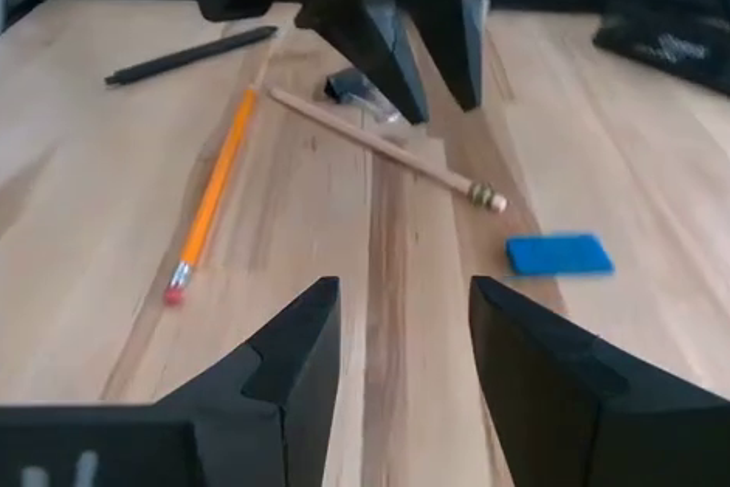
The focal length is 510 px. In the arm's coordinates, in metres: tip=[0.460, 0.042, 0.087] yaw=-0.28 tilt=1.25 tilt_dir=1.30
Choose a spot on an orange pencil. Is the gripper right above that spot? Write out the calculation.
Orange pencil: at (208, 200)
Where the gripper would land: (400, 479)
Error right in the picture ≈ -0.093 m
Error up in the picture ≈ 0.132 m
Picture right, in the arm's axes = (cos(yaw), sin(yaw)) = (cos(-0.28), sin(-0.28)) = (0.961, -0.276)
Picture up, in the arm's axes = (-sin(yaw), cos(yaw)) = (0.276, 0.961)
Move = error right × picture right + error up × picture up = -0.093 × (0.961, -0.276) + 0.132 × (0.276, 0.961) = (-0.053, 0.153) m
Goal = tip + move = (0.460, 0.042) + (-0.053, 0.153) = (0.407, 0.195) m
Length of the move = √((-0.053)² + 0.153²) = 0.162 m
Lined up (within 0.02 m)? 0.162 ≥ 0.02, so no
